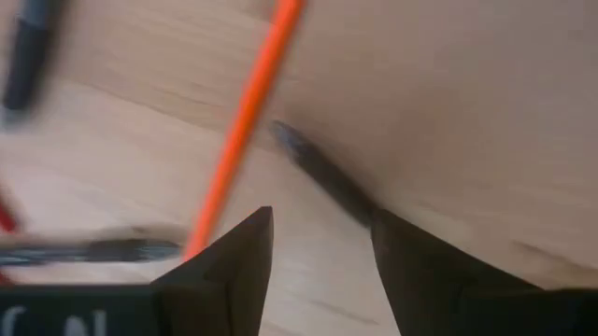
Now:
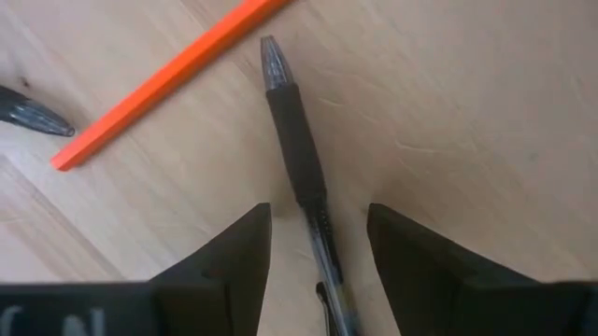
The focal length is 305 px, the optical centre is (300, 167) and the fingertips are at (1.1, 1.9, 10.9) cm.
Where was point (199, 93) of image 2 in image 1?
[249, 180]
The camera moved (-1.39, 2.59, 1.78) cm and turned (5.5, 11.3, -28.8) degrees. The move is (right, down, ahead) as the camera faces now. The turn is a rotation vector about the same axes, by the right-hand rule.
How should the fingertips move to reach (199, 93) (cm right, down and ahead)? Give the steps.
In image 1: (249, 180)
Lens distortion: small
Without the rotation = (249, 180) rotated by (-5.5, -11.3, 28.8) degrees = (179, 167)
Disparity in y = 167 - 93 = 74 px
Pixels from centre = 167 - 167 = 0 px
Depth = (focal length * move down - pixels from centre * move ahead) / disparity = (305 * 2.59 - 0 * 1.78) / 74 = (789.95 - 0) / 74 = 789.95 / 74 = 10.7 cm
Right of the camera = (x - centre x) * depth / focal length = (199 - 300) * 10.7 / 305 = -3.5 cm
Down from the camera = (y - centre y) * depth / focal length = (93 - 167) * 10.7 / 305 = -2.6 cm
From the fingertips = (right, down, depth) - fingertips = (-3.5, -2.6, 10.7) - (1.1, 1.9, 10.9) = (-4.6, -4.5, -0.2) cm
Would closing now pinch that exact spot? no
